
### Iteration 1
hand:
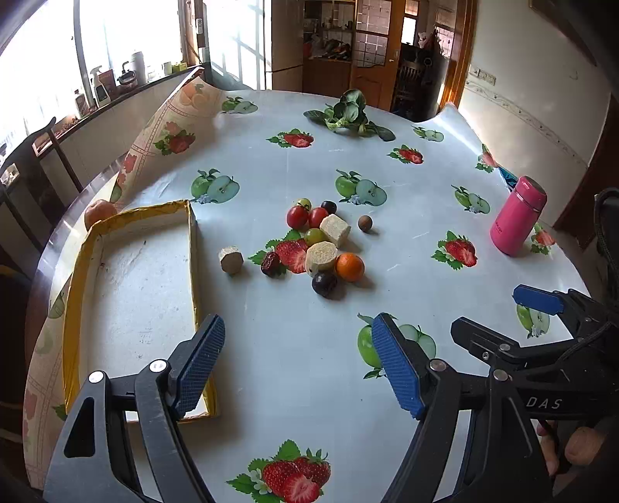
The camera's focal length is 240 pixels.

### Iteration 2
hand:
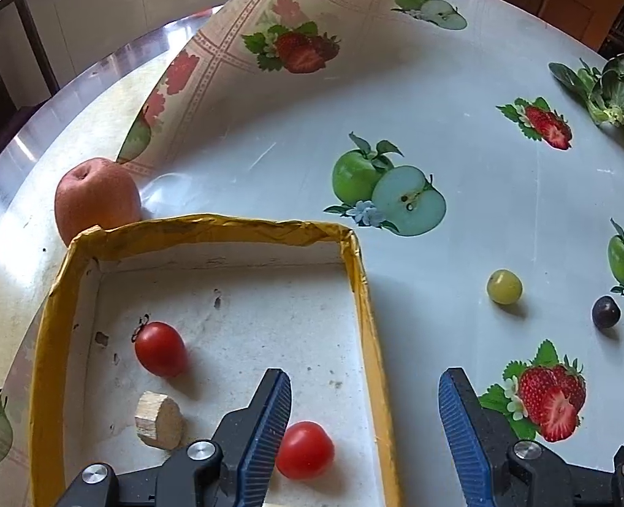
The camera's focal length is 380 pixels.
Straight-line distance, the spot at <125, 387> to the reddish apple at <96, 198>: 0.122 meters.
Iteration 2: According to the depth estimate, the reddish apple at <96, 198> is 0.223 meters from the camera.
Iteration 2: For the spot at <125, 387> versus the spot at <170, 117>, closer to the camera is the spot at <125, 387>.
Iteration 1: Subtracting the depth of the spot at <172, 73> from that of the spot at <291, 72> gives 0.338 meters.
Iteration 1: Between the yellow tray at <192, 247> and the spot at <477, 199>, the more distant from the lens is the spot at <477, 199>.
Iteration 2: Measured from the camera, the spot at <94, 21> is 0.847 meters away.
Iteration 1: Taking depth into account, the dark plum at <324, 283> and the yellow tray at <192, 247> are 0.163 meters apart.
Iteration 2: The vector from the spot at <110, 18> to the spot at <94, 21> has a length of 0.058 meters.
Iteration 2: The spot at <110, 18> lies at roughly 0.887 meters from the camera.
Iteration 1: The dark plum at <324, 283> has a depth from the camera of 0.264 meters.
